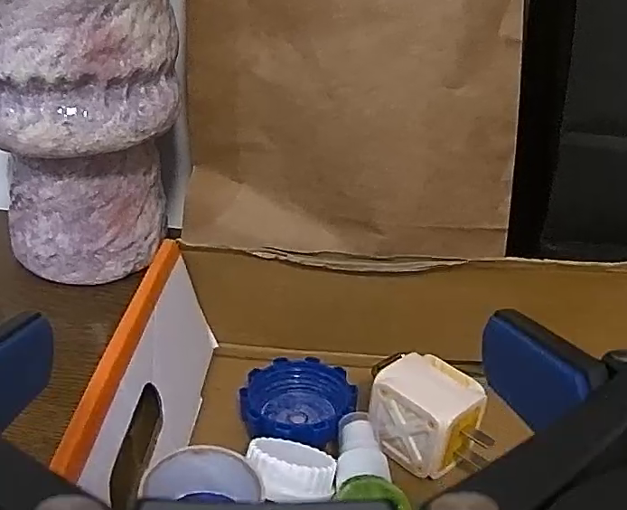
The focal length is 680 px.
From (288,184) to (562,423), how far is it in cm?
34.4

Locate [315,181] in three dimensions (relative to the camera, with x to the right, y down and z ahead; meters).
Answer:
(0.001, -0.045, 0.408)

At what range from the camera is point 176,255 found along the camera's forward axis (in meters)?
0.329

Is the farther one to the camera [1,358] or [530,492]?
[1,358]

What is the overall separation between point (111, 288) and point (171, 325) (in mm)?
130

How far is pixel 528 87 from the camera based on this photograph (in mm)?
397

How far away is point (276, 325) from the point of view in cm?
35.7

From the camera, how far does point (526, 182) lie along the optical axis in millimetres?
409

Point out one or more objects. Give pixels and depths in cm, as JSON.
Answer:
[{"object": "pale round lid", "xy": [197, 478], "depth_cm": 23.6}, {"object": "open cardboard box", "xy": [454, 297], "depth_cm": 34.4}]

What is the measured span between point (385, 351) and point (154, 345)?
0.437 ft

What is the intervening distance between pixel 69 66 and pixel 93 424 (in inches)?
7.91

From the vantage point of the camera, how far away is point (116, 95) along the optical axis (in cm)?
35.6

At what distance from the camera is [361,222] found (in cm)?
40.9

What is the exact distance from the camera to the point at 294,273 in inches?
13.43

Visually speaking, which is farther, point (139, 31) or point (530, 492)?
point (139, 31)

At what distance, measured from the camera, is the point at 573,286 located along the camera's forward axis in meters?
0.337

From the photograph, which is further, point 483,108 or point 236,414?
point 483,108

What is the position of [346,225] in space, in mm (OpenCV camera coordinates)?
(20, -18, 412)
